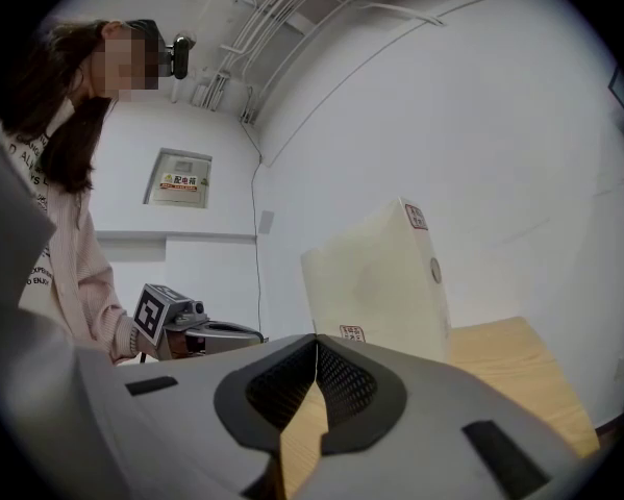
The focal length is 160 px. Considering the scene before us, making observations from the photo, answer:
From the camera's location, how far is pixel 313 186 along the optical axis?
83.1 cm

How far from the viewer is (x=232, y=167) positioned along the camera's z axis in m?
1.151

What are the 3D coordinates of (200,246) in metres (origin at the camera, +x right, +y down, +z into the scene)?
(-0.709, -0.023, 0.884)

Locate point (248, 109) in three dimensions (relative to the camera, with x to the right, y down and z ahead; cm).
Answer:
(-67.6, -148.0, 127.3)

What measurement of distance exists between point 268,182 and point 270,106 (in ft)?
2.996

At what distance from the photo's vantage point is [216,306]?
84.4 cm

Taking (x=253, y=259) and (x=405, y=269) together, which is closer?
(x=405, y=269)

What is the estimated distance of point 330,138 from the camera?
74.2cm

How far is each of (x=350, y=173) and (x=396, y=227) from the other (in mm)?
610

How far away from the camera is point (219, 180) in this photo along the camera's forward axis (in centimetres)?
105.2

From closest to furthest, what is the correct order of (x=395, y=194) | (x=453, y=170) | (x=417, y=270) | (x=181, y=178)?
(x=417, y=270) < (x=453, y=170) < (x=395, y=194) < (x=181, y=178)

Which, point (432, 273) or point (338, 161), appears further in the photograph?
point (338, 161)

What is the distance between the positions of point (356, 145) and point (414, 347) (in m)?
0.773

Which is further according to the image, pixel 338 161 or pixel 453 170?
pixel 338 161

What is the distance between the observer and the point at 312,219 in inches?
32.61

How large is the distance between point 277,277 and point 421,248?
0.976m

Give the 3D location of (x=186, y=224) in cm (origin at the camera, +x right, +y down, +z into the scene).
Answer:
(-79.3, -16.2, 84.4)

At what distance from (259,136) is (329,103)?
970mm

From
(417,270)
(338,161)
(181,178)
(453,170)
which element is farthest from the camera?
(181,178)

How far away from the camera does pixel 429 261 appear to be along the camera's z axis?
0.141 meters

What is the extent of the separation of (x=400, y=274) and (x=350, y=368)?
115 mm

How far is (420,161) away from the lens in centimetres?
44.5

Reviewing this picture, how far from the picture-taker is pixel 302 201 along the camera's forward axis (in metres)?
0.887
